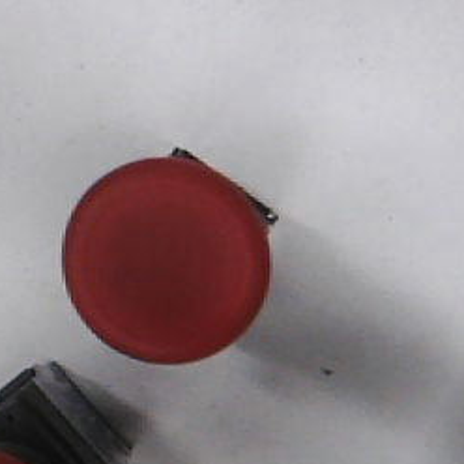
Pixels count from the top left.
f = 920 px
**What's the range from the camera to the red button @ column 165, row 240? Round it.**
7 in.

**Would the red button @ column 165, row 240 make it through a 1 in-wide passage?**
No.

